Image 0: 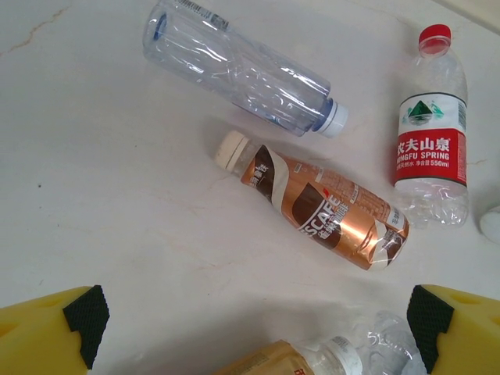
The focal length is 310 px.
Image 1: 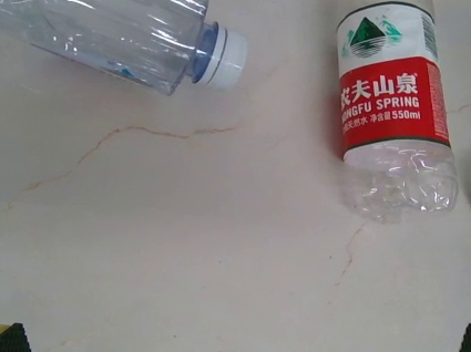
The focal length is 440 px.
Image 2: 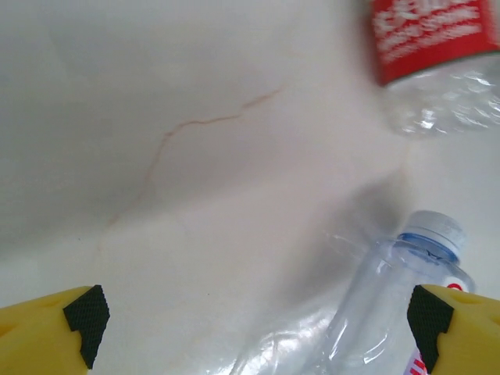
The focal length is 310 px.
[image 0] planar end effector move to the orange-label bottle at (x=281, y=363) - Right by 19 millimetres; down by 122 millimetres
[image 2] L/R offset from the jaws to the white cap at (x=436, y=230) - Right by 105 millimetres
